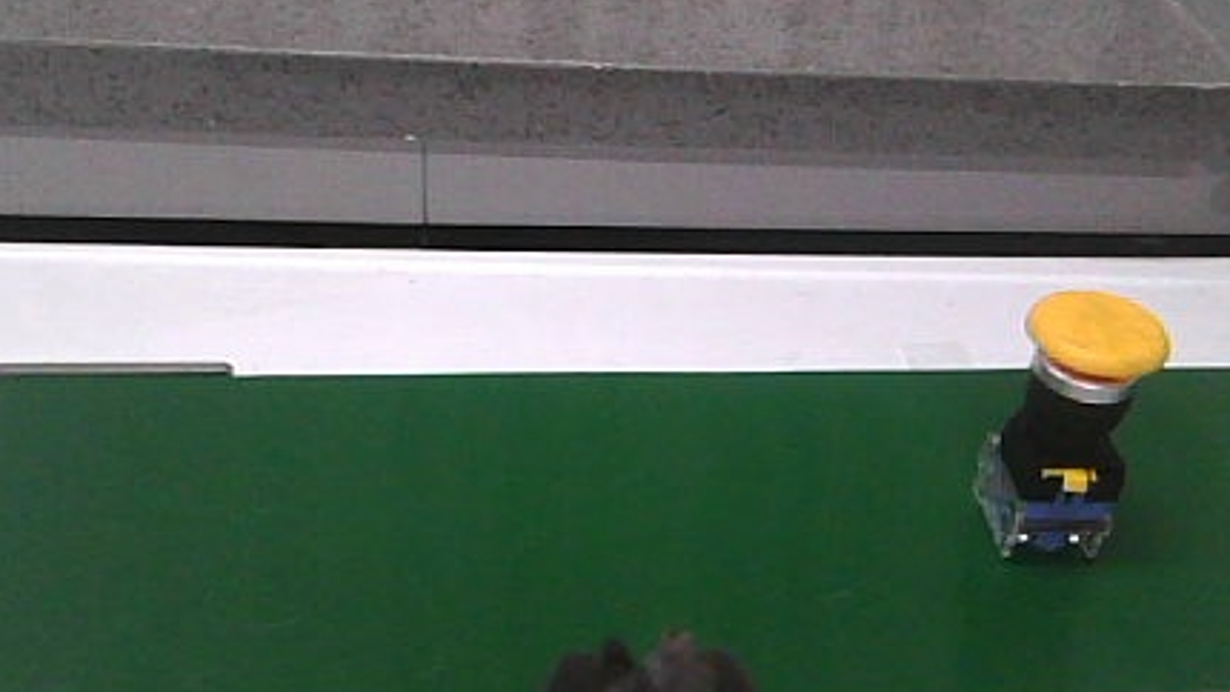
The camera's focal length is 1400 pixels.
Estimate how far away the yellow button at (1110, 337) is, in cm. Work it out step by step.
Actual size ≈ 3.7 cm
Opposite edges: (1034, 337), (1168, 337)
Size in the image = 1168 - 1034 = 134 px
Distance = focal length · actual size / size in the image = 1400 · 3.7 / 134 = 38.7 cm
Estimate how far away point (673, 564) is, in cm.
40.4
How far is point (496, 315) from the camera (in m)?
0.619
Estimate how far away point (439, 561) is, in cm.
39.7
